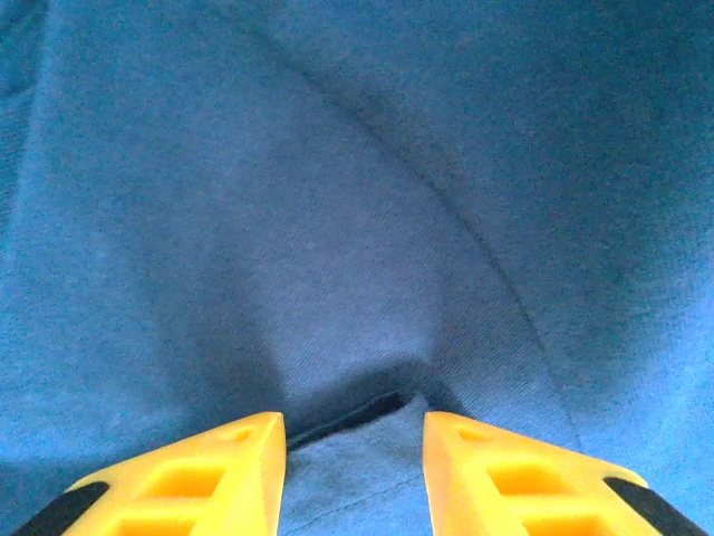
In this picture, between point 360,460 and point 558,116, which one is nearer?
point 558,116

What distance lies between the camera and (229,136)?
7.2cm

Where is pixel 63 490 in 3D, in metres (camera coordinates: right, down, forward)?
(-0.067, 0.052, 0.101)

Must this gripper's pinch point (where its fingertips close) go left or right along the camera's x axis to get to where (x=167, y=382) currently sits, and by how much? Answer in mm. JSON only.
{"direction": "left", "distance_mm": 40}

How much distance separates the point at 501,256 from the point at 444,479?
43mm

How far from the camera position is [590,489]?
6.1 centimetres

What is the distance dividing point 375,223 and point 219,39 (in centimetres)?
4.0

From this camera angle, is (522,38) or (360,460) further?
(360,460)

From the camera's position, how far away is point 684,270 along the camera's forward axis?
0.09m

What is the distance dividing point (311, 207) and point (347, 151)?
0.039 feet

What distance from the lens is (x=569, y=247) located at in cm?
8.7

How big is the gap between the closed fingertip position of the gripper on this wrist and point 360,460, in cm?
1.1

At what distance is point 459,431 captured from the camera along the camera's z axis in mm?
80

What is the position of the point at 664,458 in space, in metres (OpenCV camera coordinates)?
(0.078, 0.047, 0.108)

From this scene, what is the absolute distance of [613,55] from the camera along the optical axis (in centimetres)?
7.1

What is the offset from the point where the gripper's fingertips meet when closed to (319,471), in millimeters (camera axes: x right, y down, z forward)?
(-8, 11, 7)

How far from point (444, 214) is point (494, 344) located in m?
0.03

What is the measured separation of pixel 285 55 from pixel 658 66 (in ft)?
0.20

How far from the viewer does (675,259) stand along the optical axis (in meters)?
0.09

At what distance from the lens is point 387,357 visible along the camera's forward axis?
0.10 metres

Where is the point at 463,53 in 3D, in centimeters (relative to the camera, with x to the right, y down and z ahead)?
(1.8, -3.4, 6.9)

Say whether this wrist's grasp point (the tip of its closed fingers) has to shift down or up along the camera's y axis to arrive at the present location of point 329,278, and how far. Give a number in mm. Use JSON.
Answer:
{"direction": "up", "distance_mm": 33}

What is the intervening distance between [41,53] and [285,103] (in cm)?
3.6

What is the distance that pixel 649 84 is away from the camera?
7.4 cm
